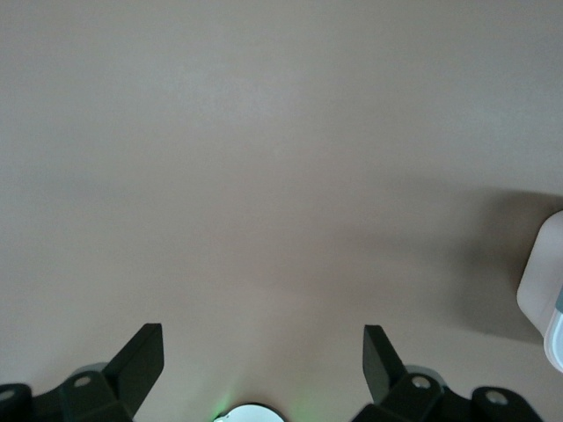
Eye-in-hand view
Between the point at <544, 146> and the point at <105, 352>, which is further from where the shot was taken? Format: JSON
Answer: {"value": "point at <105, 352>"}
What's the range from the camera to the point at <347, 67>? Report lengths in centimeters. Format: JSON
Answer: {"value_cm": 53.7}
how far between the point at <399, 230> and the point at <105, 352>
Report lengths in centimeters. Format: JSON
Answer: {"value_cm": 66.8}
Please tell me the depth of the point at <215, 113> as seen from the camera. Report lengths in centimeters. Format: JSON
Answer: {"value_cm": 58.3}
